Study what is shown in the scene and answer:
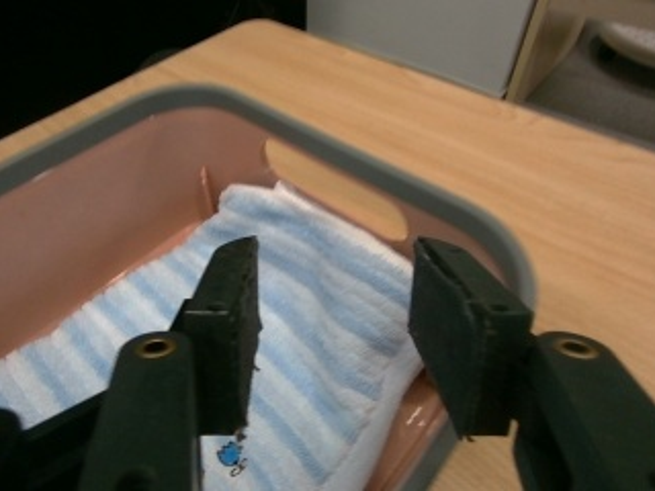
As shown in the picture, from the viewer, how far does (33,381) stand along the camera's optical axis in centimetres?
17.5

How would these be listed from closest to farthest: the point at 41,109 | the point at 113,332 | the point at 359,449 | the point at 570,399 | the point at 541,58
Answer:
the point at 570,399
the point at 359,449
the point at 113,332
the point at 41,109
the point at 541,58

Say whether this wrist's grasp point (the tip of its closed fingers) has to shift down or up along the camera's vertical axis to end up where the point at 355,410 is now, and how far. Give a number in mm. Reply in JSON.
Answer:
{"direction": "down", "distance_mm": 54}

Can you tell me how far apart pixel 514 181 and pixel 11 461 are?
1.000ft

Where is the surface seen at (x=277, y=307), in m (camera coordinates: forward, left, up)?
(0.200, 0.023, -0.028)

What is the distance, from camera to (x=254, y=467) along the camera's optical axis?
16.1 cm

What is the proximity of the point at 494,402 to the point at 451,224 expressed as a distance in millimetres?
92

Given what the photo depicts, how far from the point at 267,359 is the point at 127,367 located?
127mm

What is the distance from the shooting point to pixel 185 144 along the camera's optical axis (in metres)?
0.229

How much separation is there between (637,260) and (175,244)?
0.261 m

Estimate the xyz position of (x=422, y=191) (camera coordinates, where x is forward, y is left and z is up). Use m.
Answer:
(0.163, -0.034, 0.020)

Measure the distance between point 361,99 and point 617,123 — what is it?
126.7cm

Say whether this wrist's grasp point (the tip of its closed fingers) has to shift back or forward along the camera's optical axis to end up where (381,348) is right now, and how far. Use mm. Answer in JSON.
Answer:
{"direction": "forward", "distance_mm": 54}

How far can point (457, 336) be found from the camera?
0.261ft

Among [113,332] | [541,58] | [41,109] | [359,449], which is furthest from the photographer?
[541,58]

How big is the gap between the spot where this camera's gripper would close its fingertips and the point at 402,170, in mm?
71

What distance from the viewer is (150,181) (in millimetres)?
230

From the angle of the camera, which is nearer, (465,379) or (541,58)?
(465,379)

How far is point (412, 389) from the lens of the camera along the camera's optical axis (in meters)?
0.200

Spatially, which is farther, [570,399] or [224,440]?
[224,440]

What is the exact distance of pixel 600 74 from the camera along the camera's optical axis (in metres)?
1.502

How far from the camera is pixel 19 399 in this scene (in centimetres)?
17.0

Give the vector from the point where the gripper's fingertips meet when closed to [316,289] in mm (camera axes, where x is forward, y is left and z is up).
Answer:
(77, 6, -12)

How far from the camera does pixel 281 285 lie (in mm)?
203

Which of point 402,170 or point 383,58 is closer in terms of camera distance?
point 402,170

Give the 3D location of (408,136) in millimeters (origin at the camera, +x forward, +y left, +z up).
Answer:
(334, -59, 81)

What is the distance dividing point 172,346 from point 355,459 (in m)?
0.113
